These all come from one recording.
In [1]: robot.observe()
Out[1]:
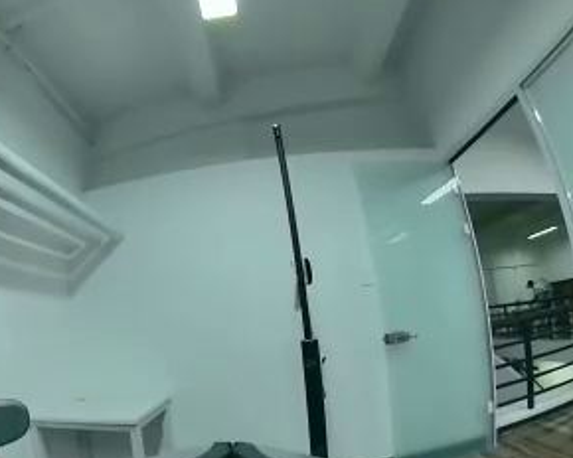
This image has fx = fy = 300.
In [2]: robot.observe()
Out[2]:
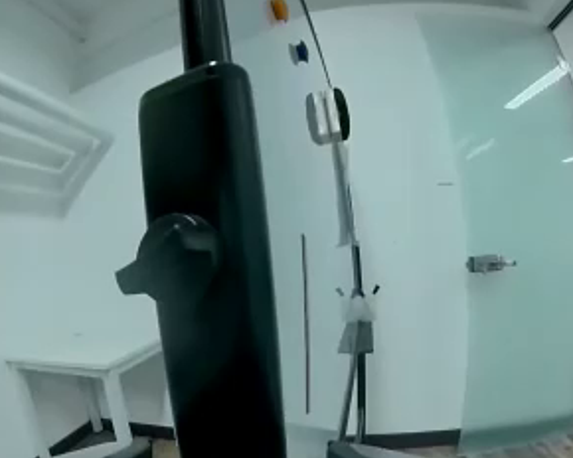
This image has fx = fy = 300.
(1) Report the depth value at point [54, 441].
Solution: 1.21 m
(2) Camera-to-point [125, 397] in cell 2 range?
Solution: 1.55 m
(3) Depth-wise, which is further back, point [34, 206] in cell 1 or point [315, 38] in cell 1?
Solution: point [315, 38] in cell 1
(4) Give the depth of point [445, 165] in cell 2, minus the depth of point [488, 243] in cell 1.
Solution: -1.07 m
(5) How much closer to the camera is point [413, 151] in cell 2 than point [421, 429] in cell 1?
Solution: 0.34 m
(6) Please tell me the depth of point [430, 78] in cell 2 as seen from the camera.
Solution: 1.52 m
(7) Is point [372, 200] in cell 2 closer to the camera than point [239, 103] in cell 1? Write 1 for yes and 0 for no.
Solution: 1
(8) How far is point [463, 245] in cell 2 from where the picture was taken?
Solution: 1.42 m
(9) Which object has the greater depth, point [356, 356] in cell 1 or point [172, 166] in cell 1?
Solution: point [172, 166] in cell 1
